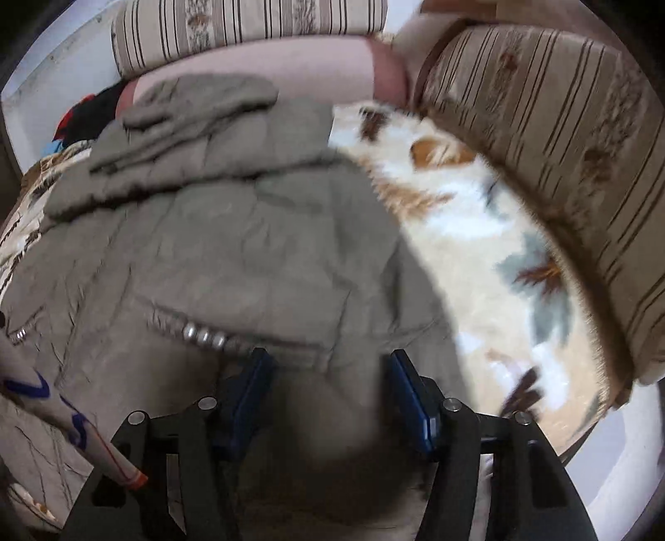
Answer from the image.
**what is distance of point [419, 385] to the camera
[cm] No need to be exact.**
Around 8 cm.

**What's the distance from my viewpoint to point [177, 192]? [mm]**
It's roughly 213 mm from the lens.

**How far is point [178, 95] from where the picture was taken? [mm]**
Point [178, 95] sits about 220 mm away.

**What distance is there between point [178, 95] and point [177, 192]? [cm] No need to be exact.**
Around 16 cm.

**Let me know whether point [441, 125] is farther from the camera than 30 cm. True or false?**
True.

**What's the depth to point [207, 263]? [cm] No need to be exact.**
Somewhere near 14 cm.

